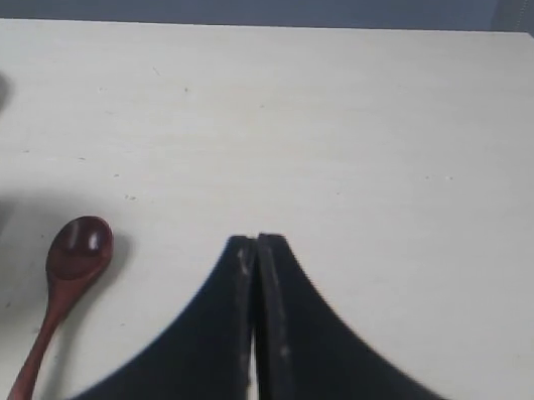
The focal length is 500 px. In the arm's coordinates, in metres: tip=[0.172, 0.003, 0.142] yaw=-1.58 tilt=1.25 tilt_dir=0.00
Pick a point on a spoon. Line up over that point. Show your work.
Spoon: at (67, 280)
Going straight down, the gripper lands: below the picture
Gap right in the picture: about -0.116 m
Gap up in the picture: about 0.110 m
Picture right, in the arm's axes = (cos(yaw), sin(yaw)) = (cos(-1.58), sin(-1.58)) = (-0.009, -1.000)
Picture up, in the arm's axes = (-sin(yaw), cos(yaw)) = (1.000, -0.009)
Move = gap right * picture right + gap up * picture up = -0.116 * (-0.009, -1.000) + 0.110 * (1.000, -0.009) = (0.111, 0.115) m
Goal = tip + move = (0.172, 0.003) + (0.111, 0.115) = (0.283, 0.118) m
Length of the move = sqrt(0.111^2 + 0.115^2) = 0.160 m
Lined up before the move (within 0.02 m)? 0.160 >= 0.02, so no
